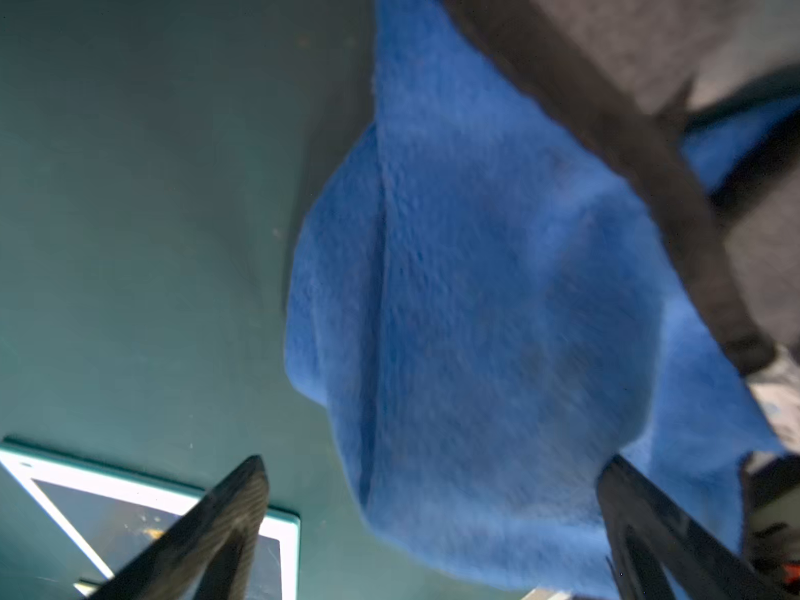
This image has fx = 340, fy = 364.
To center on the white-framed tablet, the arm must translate left.
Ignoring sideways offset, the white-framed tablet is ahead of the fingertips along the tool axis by 0.087 m.
